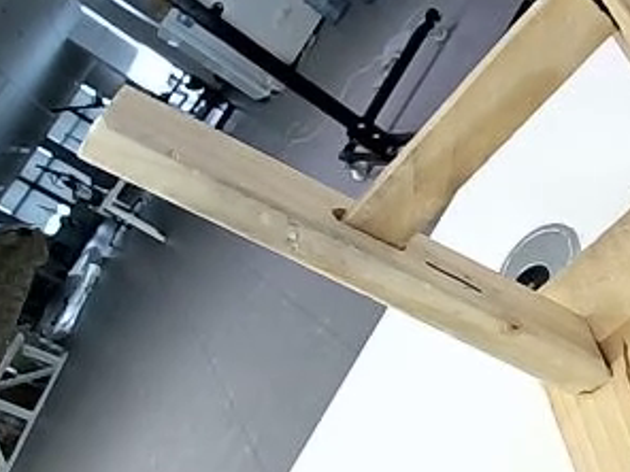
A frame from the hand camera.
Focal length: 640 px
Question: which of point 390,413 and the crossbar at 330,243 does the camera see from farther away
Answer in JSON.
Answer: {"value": "point 390,413"}

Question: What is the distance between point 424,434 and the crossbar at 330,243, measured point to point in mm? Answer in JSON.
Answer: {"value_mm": 159}

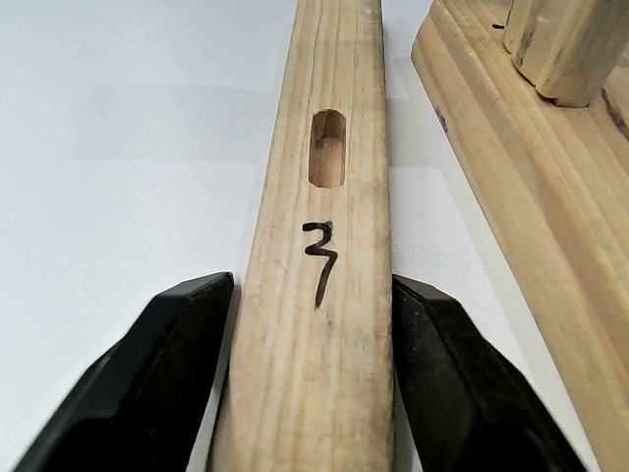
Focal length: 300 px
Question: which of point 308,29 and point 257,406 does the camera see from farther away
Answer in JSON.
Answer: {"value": "point 308,29"}

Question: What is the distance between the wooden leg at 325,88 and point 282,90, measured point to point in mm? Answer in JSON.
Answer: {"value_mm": 17}

